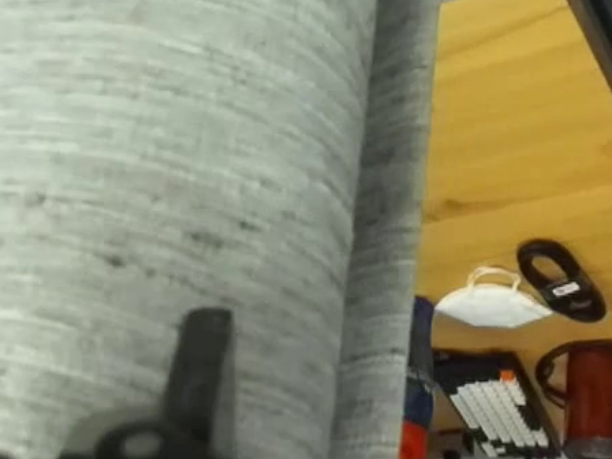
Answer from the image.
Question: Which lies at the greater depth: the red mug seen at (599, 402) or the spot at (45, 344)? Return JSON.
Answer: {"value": "red mug seen at (599, 402)"}

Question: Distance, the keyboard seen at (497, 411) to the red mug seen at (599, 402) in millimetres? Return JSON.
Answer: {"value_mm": 187}

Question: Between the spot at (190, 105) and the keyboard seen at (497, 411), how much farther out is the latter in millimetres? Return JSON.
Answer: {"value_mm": 1272}

